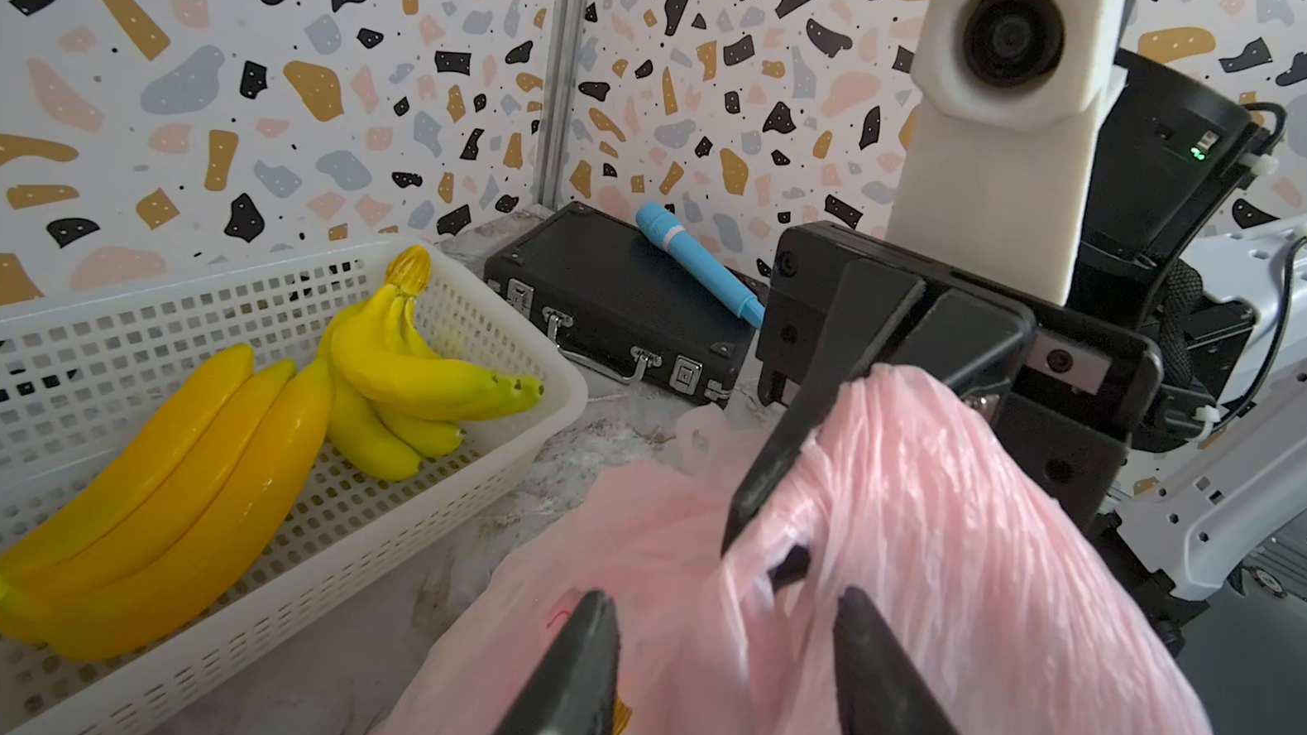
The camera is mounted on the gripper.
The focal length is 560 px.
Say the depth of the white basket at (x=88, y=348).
About 35.5 cm.
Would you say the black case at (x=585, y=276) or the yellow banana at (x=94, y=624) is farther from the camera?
The black case lies farther out.
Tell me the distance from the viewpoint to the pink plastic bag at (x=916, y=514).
Depth: 9.2 cm.
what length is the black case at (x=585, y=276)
Approximately 29.7 cm.
